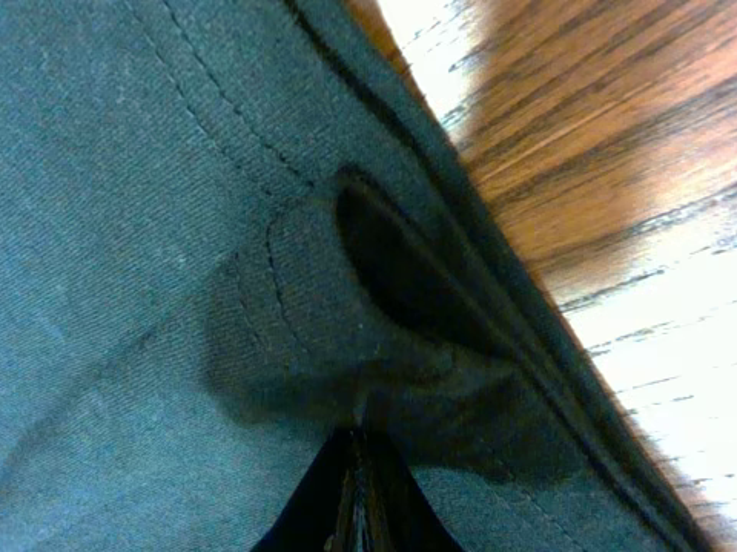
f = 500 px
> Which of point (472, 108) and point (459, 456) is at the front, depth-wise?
point (472, 108)
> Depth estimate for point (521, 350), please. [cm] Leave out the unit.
7.9
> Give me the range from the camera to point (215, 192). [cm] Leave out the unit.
7.5
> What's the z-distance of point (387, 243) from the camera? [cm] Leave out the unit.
7.4
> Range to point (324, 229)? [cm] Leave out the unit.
7.3
